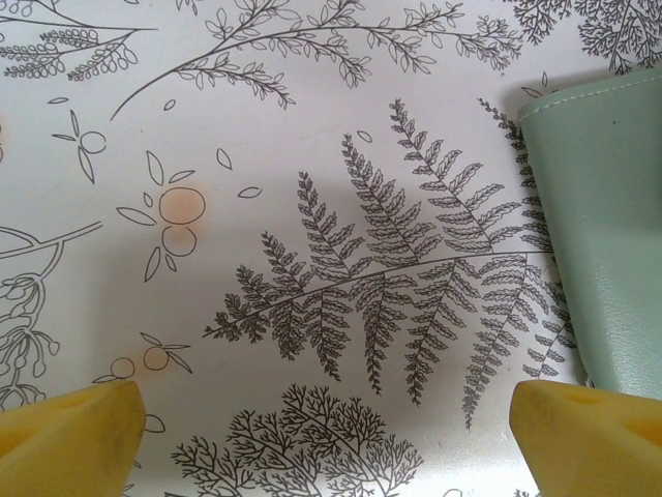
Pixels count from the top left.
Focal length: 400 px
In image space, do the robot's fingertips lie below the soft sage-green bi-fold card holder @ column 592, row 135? Yes.
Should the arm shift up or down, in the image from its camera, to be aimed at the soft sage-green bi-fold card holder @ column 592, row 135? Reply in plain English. Move up in the image.
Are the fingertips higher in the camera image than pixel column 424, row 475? Yes.
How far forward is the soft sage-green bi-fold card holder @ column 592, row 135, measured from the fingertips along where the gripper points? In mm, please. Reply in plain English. About 56 mm, forward only.
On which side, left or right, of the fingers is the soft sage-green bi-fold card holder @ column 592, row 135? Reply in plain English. I'm going with right.
